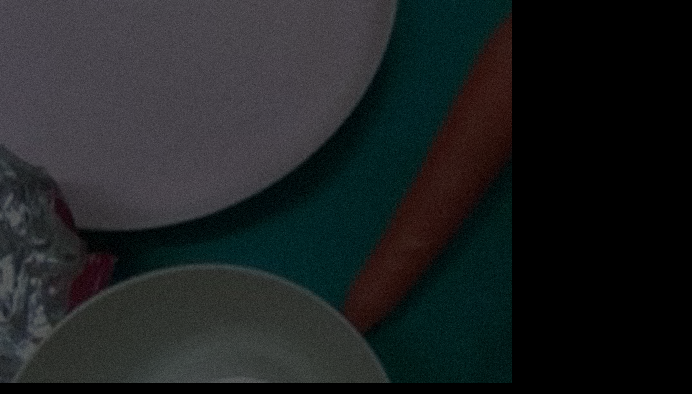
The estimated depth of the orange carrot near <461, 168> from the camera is 27.2 centimetres.
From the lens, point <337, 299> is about 29.0 centimetres away.
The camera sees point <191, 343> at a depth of 29.0 centimetres.
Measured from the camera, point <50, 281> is 28.2 centimetres away.
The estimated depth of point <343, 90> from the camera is 30.5 centimetres.
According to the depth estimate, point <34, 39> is 34.7 centimetres from the camera.
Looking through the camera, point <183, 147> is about 31.7 centimetres away.
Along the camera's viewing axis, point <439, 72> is 30.8 centimetres out.
